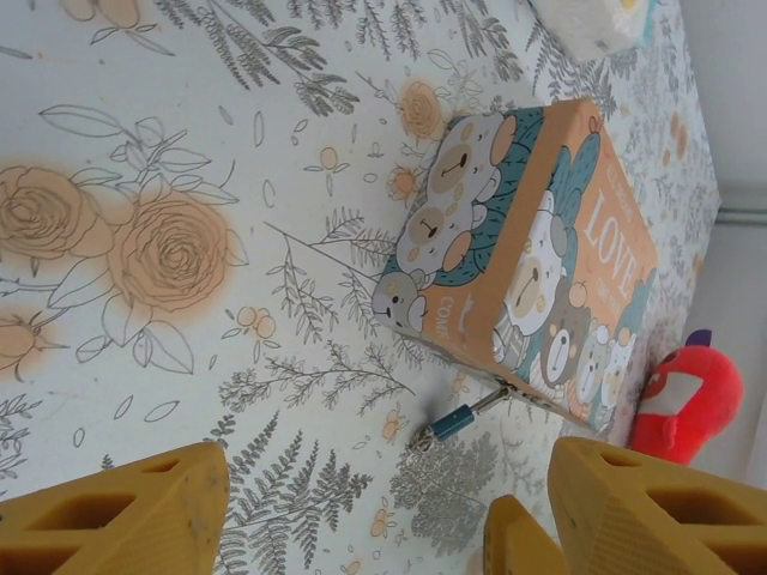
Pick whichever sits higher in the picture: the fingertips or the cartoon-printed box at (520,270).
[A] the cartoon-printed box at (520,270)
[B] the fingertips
[A]

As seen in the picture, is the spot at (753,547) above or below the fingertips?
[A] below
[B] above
[A]

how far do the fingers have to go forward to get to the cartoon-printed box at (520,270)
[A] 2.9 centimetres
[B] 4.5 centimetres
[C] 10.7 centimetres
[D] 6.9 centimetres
[C]

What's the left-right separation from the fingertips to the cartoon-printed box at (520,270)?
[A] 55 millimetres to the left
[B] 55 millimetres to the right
[B]

